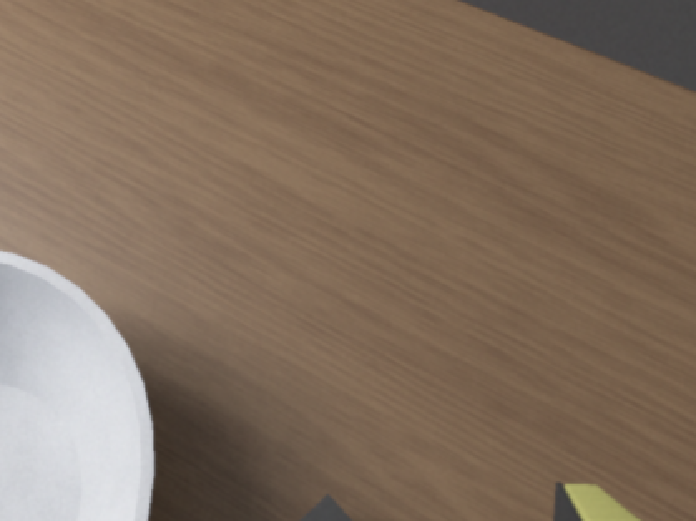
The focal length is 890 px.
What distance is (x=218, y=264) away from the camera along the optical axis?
25.2 cm

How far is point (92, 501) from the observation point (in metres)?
0.222

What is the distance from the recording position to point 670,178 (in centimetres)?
25.1

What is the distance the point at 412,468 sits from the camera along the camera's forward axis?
8.88 inches

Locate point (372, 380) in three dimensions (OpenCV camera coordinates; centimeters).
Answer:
(0.6, 3.2, 23.5)

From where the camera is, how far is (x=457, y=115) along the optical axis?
0.866 feet

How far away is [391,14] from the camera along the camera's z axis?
280 mm

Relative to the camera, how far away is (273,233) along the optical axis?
0.254 meters

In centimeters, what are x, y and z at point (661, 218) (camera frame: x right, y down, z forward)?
(8.5, -1.1, 24.6)

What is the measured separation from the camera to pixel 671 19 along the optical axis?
1.130 metres

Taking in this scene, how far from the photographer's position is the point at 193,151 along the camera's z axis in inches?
10.50
